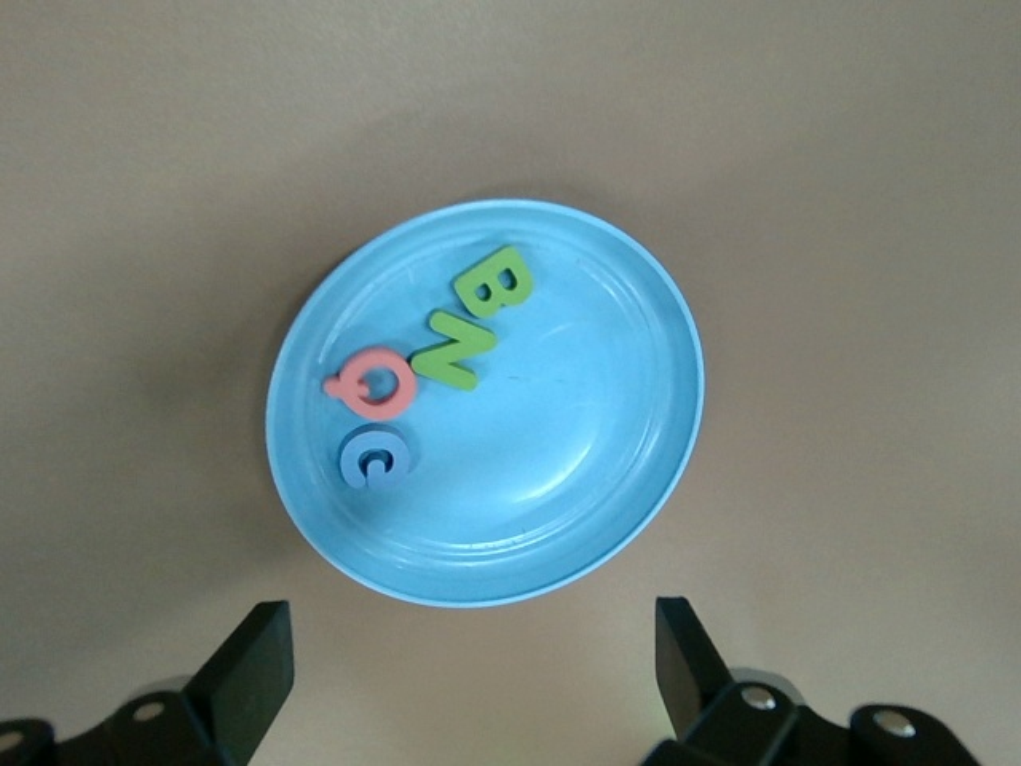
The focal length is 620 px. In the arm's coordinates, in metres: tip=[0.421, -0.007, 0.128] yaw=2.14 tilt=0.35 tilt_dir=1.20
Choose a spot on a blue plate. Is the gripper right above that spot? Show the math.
Blue plate: pixel (544, 466)
Going straight down, the gripper lands at: (425, 408)
Error right in the image ≈ 0.057 m
Error up in the image ≈ -0.040 m
Image right, in the arm's axes = (cos(yaw), sin(yaw)) = (cos(2.14), sin(2.14)) = (-0.539, 0.842)
Image up, in the arm's axes = (-sin(yaw), cos(yaw)) = (-0.842, -0.539)
Move = error right * image right + error up * image up = 0.057 * (-0.539, 0.842) + (-0.040) * (-0.842, -0.539) = (0.003, 0.070) m
Goal = tip + move = (0.421, -0.007) + (0.003, 0.070) = (0.424, 0.063) m
Distance to move = sqrt(0.003^2 + 0.070^2) = 0.070 m
Lined up (within 0.02 m)? 0.070 >= 0.02, so no
